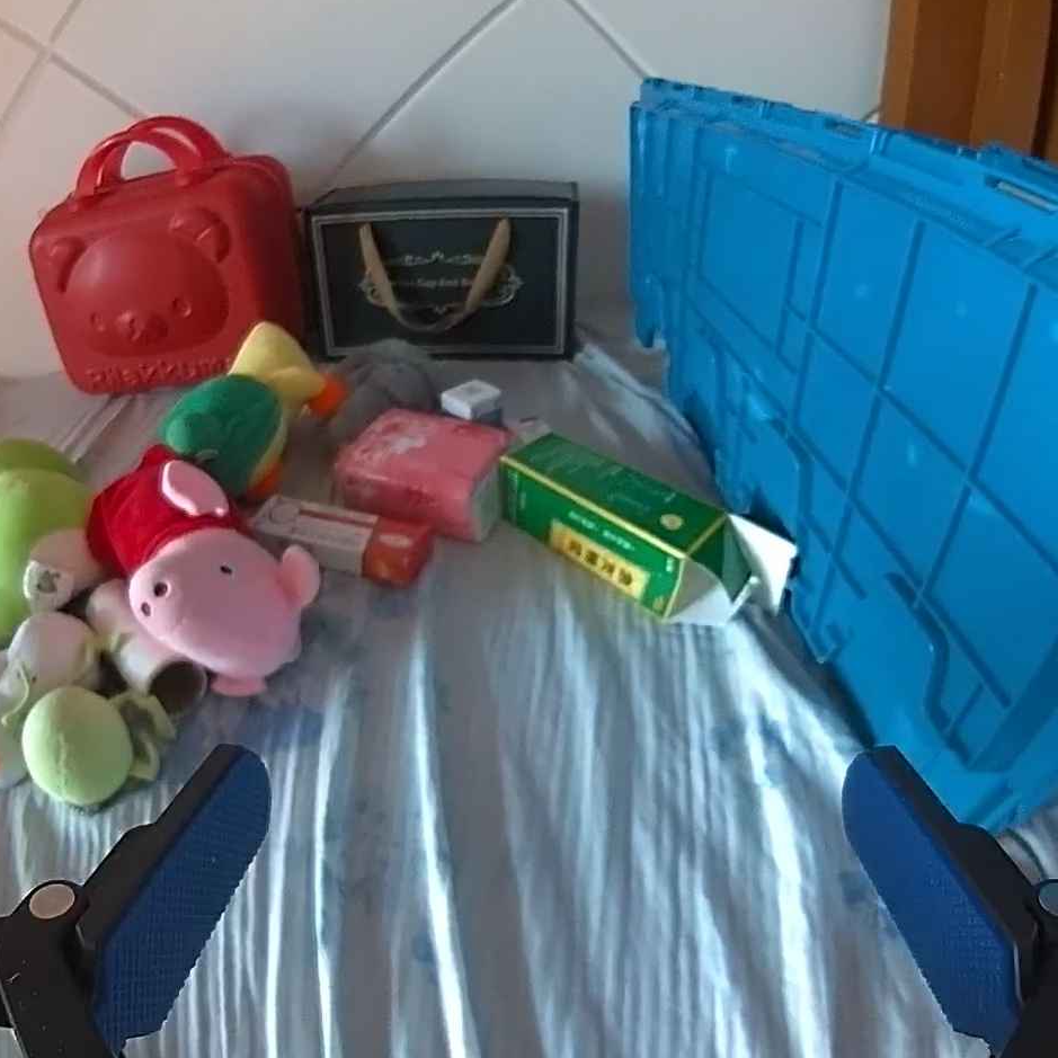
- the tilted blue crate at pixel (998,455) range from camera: 18.6 centimetres
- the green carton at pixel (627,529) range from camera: 43.2 centimetres
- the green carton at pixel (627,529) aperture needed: 7.6 centimetres
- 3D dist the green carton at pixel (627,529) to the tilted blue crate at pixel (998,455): 26.5 centimetres
